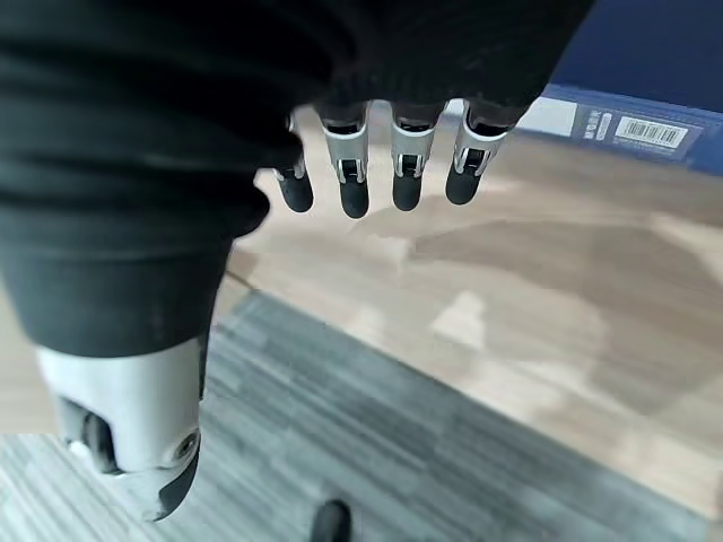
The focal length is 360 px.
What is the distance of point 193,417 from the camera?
0.315ft

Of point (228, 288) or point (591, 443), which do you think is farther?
point (228, 288)

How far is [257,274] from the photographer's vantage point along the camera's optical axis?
74.1cm

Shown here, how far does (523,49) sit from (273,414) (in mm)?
715

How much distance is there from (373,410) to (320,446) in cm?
11.7

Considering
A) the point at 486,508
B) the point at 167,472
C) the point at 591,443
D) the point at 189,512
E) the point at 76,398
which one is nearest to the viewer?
the point at 76,398

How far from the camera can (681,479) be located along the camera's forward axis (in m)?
0.426

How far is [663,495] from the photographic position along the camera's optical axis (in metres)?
0.461

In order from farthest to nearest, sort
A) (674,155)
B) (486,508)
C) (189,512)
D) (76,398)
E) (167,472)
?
(189,512) > (486,508) > (674,155) > (167,472) > (76,398)

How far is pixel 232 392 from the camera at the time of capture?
0.737m

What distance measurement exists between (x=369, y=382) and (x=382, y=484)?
16.6 centimetres

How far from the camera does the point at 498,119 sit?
0.339ft

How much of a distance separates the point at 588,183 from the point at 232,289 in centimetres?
64.2

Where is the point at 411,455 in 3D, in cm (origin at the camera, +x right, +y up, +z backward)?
(11.4, -27.8, -59.5)

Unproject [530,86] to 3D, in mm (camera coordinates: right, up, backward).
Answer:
(35, 38, -68)

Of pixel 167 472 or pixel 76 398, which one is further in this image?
pixel 167 472

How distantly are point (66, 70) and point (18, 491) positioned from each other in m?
1.198

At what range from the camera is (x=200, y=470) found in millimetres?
702

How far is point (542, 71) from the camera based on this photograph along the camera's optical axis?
0.064 metres

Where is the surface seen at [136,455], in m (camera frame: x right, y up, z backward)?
(-0.036, -0.029, -0.062)

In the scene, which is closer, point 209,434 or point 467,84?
point 467,84

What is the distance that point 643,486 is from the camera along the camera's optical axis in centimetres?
48.0

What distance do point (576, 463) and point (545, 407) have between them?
110 mm
